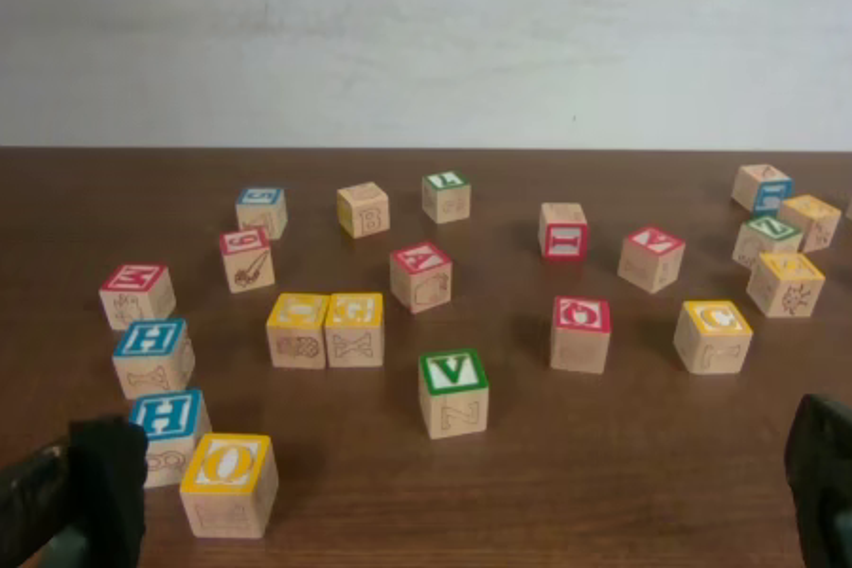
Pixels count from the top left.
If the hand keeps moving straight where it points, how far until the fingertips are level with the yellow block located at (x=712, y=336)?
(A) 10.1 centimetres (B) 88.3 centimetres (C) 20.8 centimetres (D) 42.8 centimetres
(C) 20.8 centimetres
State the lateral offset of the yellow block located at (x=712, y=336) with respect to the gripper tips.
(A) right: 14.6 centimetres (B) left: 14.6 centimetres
(A) right: 14.6 centimetres
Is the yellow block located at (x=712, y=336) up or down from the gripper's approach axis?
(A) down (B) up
(A) down
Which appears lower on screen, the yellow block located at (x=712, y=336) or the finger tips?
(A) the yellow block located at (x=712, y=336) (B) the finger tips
(B) the finger tips
